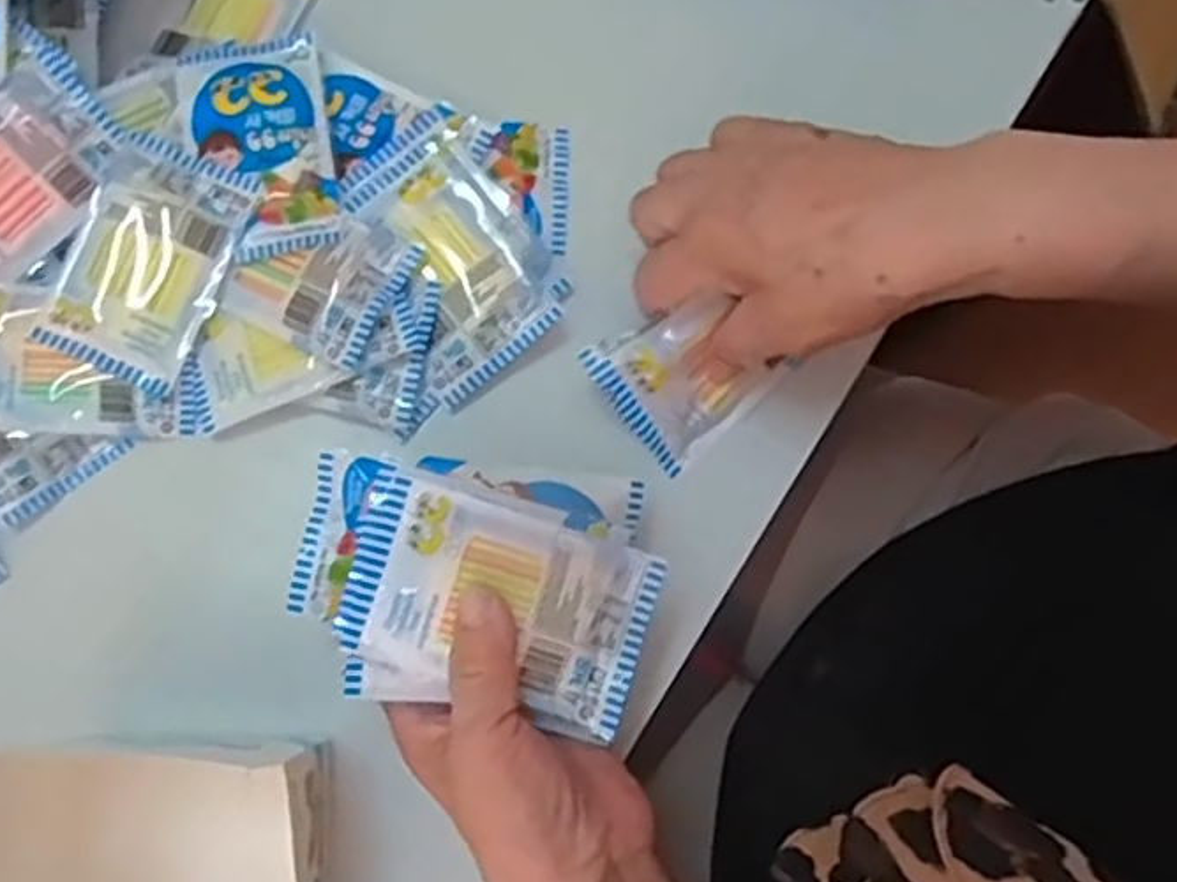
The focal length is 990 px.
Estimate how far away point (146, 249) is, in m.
0.422
